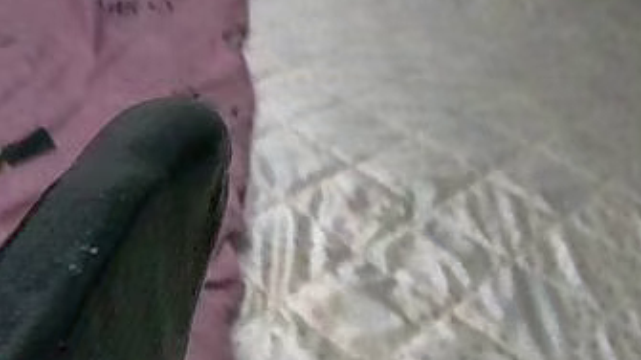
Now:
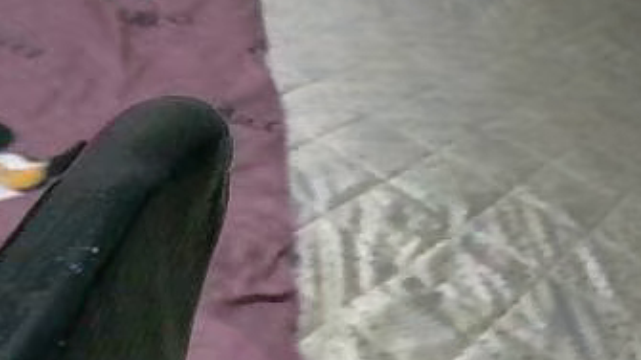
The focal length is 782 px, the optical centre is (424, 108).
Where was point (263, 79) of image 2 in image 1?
[235, 64]
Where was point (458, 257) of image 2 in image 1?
[419, 243]
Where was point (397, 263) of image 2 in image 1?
[352, 249]
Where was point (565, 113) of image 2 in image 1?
[555, 96]
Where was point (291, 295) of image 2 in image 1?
[235, 282]
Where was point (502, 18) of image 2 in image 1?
[501, 0]
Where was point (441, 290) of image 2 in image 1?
[395, 277]
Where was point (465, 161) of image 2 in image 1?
[440, 146]
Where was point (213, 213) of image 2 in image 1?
on the gripper
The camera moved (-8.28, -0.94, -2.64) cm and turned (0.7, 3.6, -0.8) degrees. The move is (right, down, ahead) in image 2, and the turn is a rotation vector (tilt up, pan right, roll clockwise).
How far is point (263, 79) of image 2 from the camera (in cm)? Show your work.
In image 1: (235, 64)
Lens distortion: small
Without the rotation = (235, 64) rotated by (-0.7, -3.6, 0.8) degrees = (183, 70)
Shift in x = 183 - 263 = -80 px
Pixels from centre = 183 - 424 = -241 px
Depth = (focal length * move right - pixels from centre * move ahead) / shift = (782 * (-8.28) - (-241) * (-2.64)) / (-80) = (-6474.96 - 636.24) / (-80) = -7111.2 / (-80) = 88.9 cm
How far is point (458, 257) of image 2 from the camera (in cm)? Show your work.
In image 1: (419, 243)
Lens distortion: small
Without the rotation = (419, 243) rotated by (-0.7, -3.6, 0.8) degrees = (368, 253)
Shift in x = 368 - 458 = -90 px
Pixels from centre = 368 - 424 = -56 px
Depth = (focal length * move right - pixels from centre * move ahead) / shift = (782 * (-8.28) - (-56) * (-2.64)) / (-90) = (-6474.96 - 147.84) / (-90) = -6622.8 / (-90) = 73.6 cm
